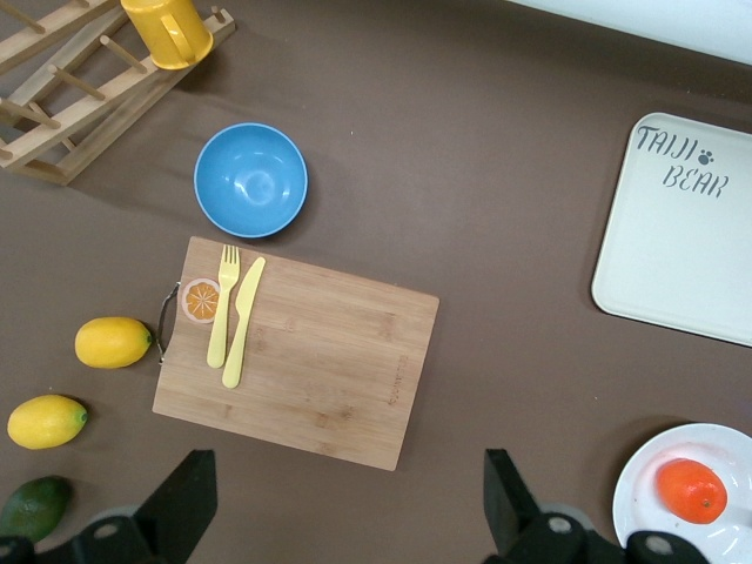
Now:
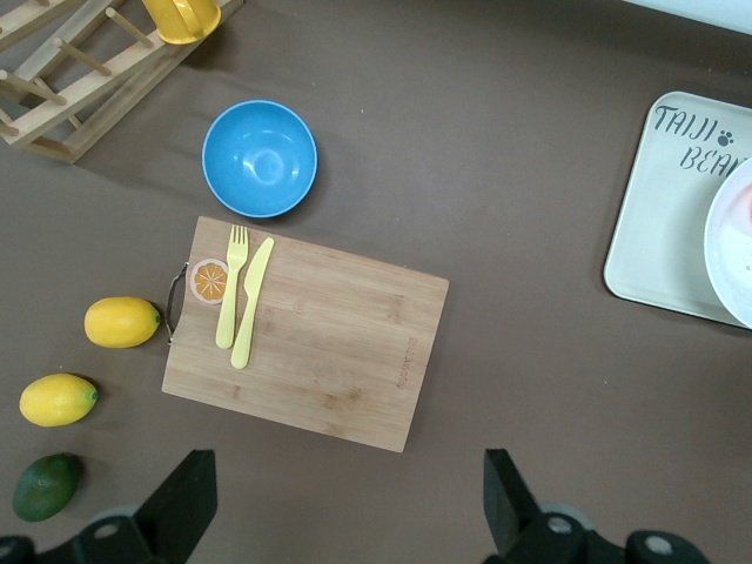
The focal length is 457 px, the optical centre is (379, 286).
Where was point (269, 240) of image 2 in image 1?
[261, 259]
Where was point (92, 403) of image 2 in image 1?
[81, 424]
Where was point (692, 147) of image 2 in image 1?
[674, 166]
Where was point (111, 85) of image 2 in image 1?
[104, 109]
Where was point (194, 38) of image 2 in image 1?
[187, 63]
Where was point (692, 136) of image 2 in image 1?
[674, 155]
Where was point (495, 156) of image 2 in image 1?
[482, 176]
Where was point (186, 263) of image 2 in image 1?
[177, 283]
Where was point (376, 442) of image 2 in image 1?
[368, 460]
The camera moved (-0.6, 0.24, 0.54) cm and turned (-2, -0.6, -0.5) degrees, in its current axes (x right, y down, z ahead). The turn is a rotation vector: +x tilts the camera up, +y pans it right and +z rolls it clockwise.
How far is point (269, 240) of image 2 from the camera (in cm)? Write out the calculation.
Match in image 1: (261, 259)
Lens distortion: small
With the camera's turn undone = (261, 259) rotated by (2, 0.6, 0.5) degrees = (266, 242)
Parallax in x = 266 - 269 = -3 px, too small to triangulate
Depth by eye: about 57.7 cm
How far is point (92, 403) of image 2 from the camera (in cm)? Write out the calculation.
Match in image 1: (81, 424)
Lens distortion: small
With the camera's turn undone = (81, 424) rotated by (2, 0.6, 0.5) degrees = (90, 403)
Parallax in x = 90 - 92 = -2 px, too small to triangulate
Depth by eye: about 58.2 cm
